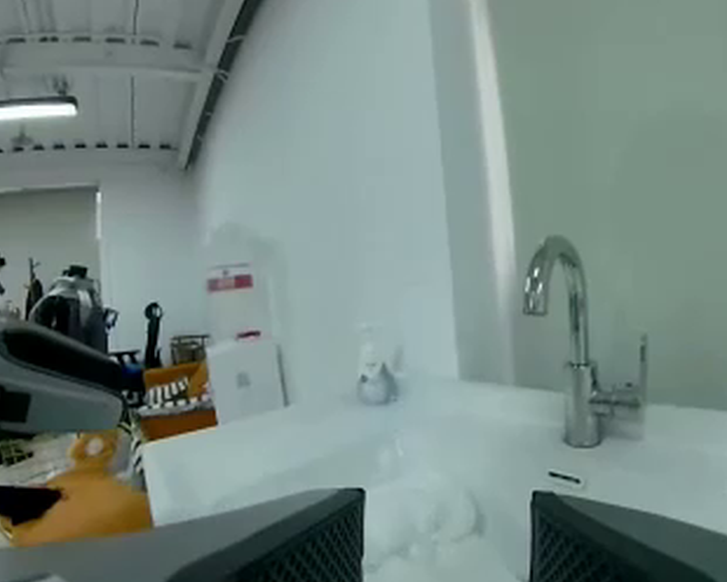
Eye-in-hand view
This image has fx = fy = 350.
What is the depth value of the point at [500, 303]?
=> 679 mm.
Which sits closer to the camera, the point at [301, 19] or the point at [350, 350], in this frame?
=> The point at [350, 350].
Check if the point at [458, 557] is closer to camera than the point at [653, 231].
=> Yes.
Which one's nearer, the point at [413, 364] or the point at [179, 418]?
=> The point at [413, 364].
Could you tell me how far apart the point at [413, 364] and the point at [458, 557] really are?
=> 419 mm.
How far is it from the point at [500, 303] over to the point at [179, 418]?
=> 1596 mm.
Let me check the distance from the point at [350, 350] to the point at [653, 231].
=> 749 mm.
